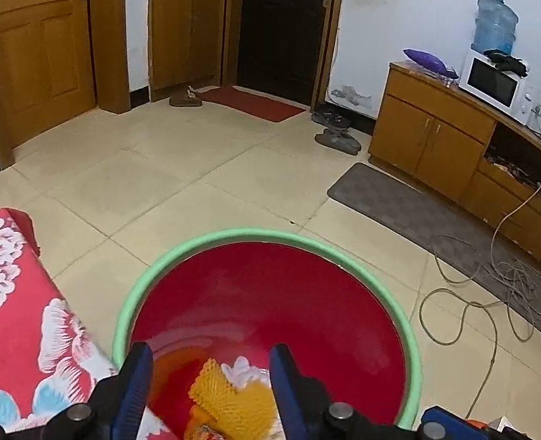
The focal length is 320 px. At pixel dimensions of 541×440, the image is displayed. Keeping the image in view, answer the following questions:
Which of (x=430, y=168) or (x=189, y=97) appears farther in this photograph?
(x=189, y=97)

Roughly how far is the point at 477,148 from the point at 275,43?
67.64 inches

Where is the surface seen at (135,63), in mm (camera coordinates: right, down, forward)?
(-850, -1102, 1868)

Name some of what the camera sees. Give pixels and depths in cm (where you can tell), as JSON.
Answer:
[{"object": "white crumpled wrapper", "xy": [243, 370], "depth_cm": 40.4}, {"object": "yellow foam net", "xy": [240, 404]}]

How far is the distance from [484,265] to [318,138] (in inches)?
45.60

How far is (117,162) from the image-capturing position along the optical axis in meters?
1.424

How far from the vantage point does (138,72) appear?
1.932m

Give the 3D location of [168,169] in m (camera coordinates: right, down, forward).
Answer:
(-0.457, -0.240, 1.414)

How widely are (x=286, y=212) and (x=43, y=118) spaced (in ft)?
5.460

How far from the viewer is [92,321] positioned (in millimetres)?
757

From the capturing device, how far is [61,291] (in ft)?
2.662

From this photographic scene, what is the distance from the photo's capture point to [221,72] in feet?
8.358

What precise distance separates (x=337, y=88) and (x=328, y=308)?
7.065 ft

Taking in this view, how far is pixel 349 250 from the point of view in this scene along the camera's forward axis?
3.792ft

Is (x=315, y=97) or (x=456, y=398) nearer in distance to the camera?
(x=456, y=398)

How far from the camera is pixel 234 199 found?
4.237 ft

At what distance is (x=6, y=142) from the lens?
1.272m

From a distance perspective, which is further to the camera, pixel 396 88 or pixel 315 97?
pixel 315 97
